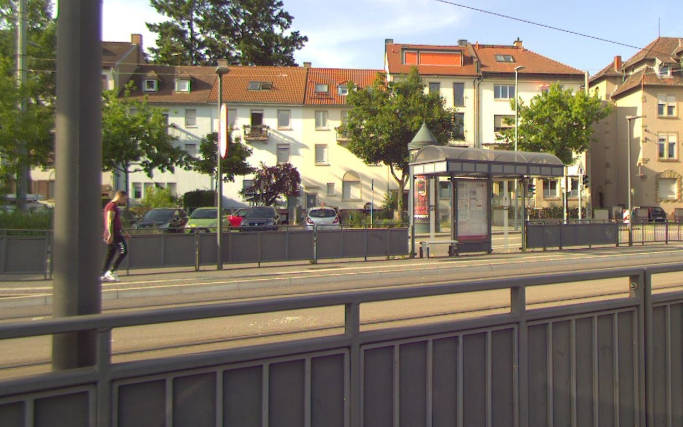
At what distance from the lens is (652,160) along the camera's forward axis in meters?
48.1

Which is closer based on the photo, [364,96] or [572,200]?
[364,96]

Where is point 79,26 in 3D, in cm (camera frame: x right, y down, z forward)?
(-66, -46, 147)

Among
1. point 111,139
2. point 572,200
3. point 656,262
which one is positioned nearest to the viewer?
point 656,262

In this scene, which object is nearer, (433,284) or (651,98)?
(433,284)

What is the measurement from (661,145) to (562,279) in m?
46.2

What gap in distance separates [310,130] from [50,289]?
40028 millimetres

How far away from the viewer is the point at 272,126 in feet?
160

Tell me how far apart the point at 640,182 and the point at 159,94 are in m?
43.9

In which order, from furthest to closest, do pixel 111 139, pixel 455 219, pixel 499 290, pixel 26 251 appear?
pixel 111 139
pixel 455 219
pixel 26 251
pixel 499 290

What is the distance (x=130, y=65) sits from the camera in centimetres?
5223

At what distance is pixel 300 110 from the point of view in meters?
48.6

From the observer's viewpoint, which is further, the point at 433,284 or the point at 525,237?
the point at 525,237

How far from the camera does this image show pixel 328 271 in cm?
1136

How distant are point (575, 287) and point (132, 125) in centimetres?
2132

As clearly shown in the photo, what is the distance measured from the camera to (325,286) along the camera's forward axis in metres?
10.6

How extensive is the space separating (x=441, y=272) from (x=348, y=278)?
7.12 feet

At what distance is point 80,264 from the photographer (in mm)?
12253

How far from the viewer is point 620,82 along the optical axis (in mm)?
51300

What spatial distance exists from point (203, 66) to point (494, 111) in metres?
27.4

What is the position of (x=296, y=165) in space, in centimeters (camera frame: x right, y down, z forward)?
(-388, -405, 4869)

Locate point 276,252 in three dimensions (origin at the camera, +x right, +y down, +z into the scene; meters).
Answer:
(-1.58, 0.91, 13.90)

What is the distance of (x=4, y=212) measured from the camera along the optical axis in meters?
21.4
